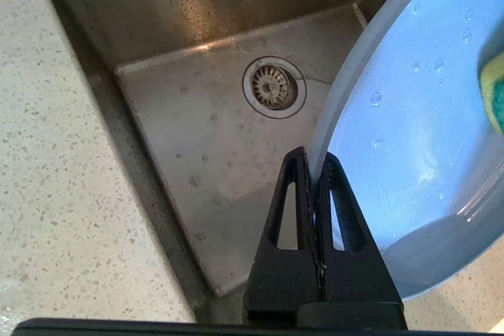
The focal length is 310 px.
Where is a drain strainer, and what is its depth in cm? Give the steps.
Position in the image: (273, 82)
Edges: (242, 87), (305, 87)
Apparent span = 305 − 242 = 63 px
True span ≈ 11.8 cm
Distance from the camera = focal length × true span / apparent span = 310 × 11.8 / 63 = 58.1 cm
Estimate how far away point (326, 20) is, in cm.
60.2
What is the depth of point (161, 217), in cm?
33.6
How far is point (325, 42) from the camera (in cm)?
59.4
